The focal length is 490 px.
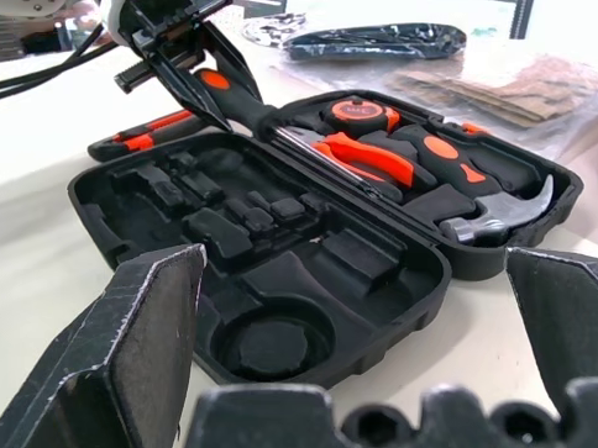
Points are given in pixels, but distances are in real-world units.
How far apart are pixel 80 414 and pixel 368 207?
10.06 inches

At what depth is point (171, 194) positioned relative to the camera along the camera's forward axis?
13.37 inches

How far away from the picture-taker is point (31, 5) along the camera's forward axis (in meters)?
0.349

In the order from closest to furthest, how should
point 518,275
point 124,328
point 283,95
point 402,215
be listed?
point 124,328 < point 518,275 < point 402,215 < point 283,95

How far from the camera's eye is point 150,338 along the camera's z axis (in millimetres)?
69

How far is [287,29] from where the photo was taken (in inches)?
30.05

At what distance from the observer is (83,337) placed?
0.063 meters

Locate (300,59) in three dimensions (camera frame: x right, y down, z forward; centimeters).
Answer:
(0.4, -21.1, 63.1)

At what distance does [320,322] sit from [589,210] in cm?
24.4

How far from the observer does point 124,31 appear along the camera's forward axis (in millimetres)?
356

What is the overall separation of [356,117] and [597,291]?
0.363 meters

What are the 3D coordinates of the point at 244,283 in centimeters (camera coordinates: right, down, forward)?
(-2.9, 3.2, 26.3)

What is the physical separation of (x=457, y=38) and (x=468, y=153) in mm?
289

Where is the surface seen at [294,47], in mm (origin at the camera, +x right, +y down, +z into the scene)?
(-4, -222, 619)

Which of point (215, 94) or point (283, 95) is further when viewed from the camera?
point (283, 95)

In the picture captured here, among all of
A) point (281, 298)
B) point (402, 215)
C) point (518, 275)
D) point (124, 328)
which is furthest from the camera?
point (402, 215)

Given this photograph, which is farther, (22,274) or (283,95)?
(283,95)

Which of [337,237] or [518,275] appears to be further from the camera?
[337,237]

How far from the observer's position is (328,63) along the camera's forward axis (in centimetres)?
63.2

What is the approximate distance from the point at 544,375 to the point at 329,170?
266mm

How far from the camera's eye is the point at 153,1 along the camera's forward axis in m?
0.343

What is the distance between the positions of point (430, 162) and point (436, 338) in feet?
0.500

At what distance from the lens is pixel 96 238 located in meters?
0.290
